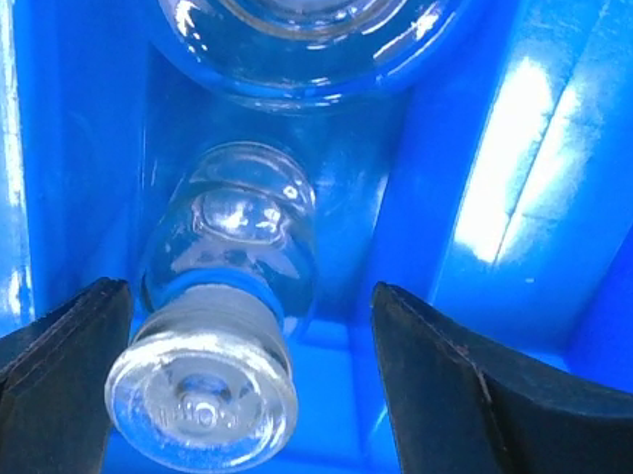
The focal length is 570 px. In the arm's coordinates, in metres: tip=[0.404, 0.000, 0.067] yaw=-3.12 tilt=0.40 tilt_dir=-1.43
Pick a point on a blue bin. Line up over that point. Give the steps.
Blue bin: at (553, 208)
Where the gripper would land: (249, 291)
Gap right in the picture ≈ 0.097 m
Gap up in the picture ≈ 0.003 m
Picture right, in the arm's axes = (cos(yaw), sin(yaw)) = (cos(-3.12), sin(-3.12)) = (-1.000, -0.022)
Picture up, in the arm's axes = (-sin(yaw), cos(yaw)) = (0.022, -1.000)
Move = gap right × picture right + gap up × picture up = 0.097 × (-1.000, -0.022) + 0.003 × (0.022, -1.000) = (-0.097, -0.005) m
Target = tip + move = (0.404, 0.000) + (-0.097, -0.005) = (0.307, -0.005) m
Length of the move = √((-0.097)² + (-0.005)²) = 0.097 m
Lined up already (within 0.02 m)? 0.097 ≥ 0.02, so no
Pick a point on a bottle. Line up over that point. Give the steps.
Bottle: at (201, 396)
Where the gripper would land: (249, 291)
Gap right in the picture ≈ -0.008 m
Gap up in the picture ≈ 0.004 m
Picture right, in the arm's axes = (cos(yaw), sin(yaw)) = (cos(-3.12), sin(-3.12)) = (-1.000, -0.022)
Picture up, in the arm's axes = (-sin(yaw), cos(yaw)) = (0.022, -1.000)
Move = gap right × picture right + gap up × picture up = -0.008 × (-1.000, -0.022) + 0.004 × (0.022, -1.000) = (0.008, -0.004) m
Target = tip + move = (0.404, 0.000) + (0.008, -0.004) = (0.412, -0.004) m
Length of the move = √(0.008² + (-0.004)²) = 0.009 m
Lined up already (within 0.02 m)? 0.009 < 0.02, so yes
